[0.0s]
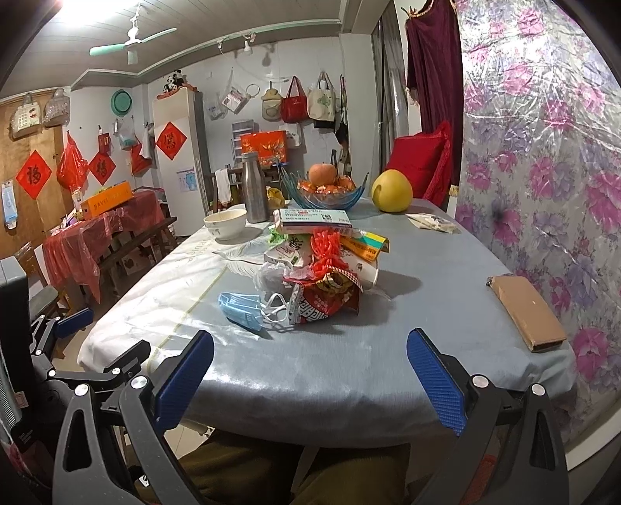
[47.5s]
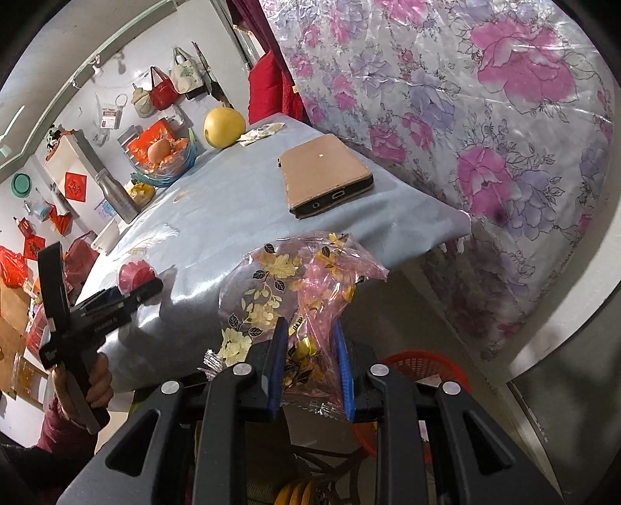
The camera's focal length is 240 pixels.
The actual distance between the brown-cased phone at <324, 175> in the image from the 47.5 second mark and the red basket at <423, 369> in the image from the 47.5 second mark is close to 16.2 in.
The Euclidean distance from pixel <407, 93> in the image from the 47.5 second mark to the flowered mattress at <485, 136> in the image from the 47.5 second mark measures 6.5 in.
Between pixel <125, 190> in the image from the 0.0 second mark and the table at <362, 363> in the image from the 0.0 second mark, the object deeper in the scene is pixel <125, 190> in the image from the 0.0 second mark.
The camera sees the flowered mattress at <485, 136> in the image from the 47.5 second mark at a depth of 7.2 in.
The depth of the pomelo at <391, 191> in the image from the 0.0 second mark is 25.4 in.
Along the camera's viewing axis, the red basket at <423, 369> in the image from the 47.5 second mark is 16.2 in out.
